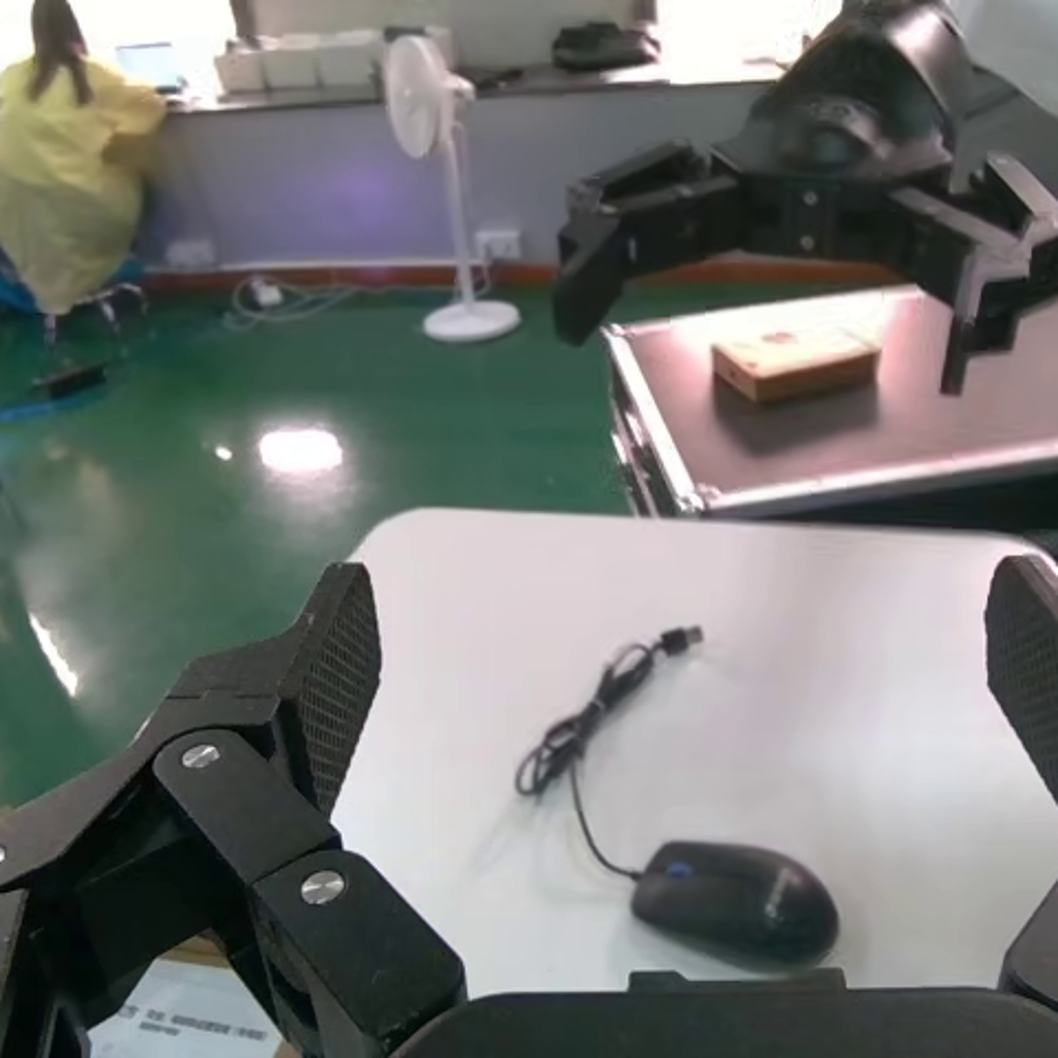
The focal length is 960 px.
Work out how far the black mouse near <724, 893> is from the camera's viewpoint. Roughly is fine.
52 cm.
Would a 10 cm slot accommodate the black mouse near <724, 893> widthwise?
Yes.
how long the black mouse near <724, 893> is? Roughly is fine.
11 cm.
